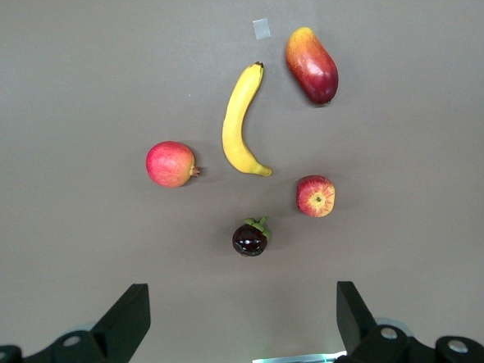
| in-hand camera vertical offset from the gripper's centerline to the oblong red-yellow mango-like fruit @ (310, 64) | 19 cm up |
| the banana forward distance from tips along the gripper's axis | 37 cm |
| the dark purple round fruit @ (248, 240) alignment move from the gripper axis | 2 cm left / 9 cm down |
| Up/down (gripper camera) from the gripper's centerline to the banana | up |
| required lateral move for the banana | left |
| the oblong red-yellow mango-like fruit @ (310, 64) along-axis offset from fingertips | 33 cm |
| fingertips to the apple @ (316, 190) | 36 cm |
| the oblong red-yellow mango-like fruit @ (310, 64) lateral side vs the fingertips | right |
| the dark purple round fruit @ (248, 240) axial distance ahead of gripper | 37 cm |
